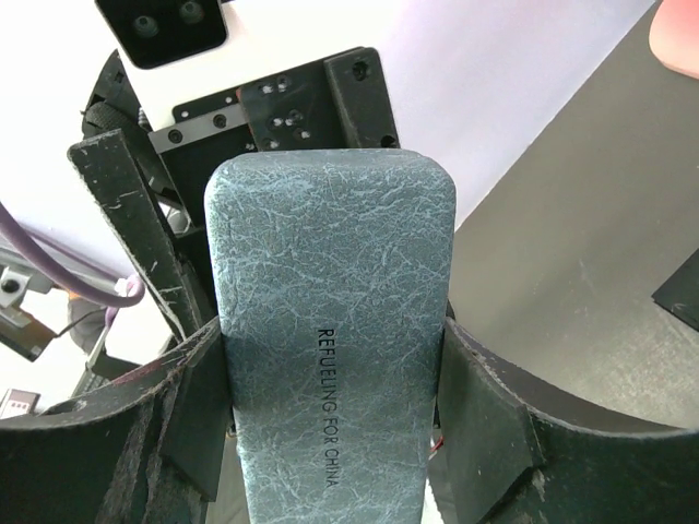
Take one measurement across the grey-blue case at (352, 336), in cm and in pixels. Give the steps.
Physical span ≈ 6.1 cm
Edge pixels: (224, 336), (440, 336)
Span in pixels = 440 − 224 = 216 px
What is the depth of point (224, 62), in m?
0.187
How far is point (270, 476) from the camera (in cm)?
13.1
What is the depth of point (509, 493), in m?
0.077
